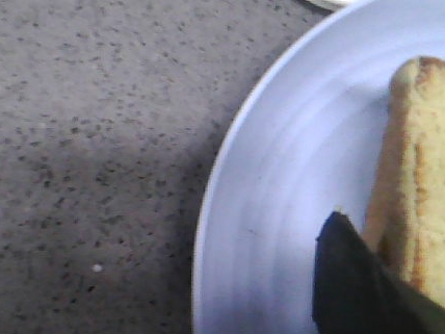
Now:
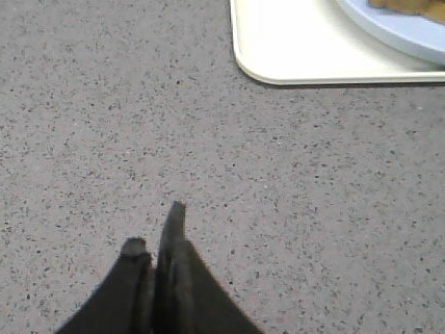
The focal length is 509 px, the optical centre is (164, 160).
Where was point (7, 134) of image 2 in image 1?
out of view
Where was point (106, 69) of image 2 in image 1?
out of view
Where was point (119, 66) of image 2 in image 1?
out of view
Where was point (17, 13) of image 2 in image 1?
out of view
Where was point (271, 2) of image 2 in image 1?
out of view
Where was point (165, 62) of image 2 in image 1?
out of view
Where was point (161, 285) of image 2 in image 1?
on the gripper
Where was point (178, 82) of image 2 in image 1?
out of view
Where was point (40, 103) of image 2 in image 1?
out of view
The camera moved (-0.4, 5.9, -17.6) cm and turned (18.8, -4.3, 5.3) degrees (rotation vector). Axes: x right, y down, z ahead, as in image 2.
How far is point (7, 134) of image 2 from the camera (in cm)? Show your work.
In image 1: out of view, so can't triangulate
Depth by eye ~ 37.3 cm
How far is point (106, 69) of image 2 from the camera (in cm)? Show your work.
In image 1: out of view, so can't triangulate
Depth by eye ~ 40.8 cm
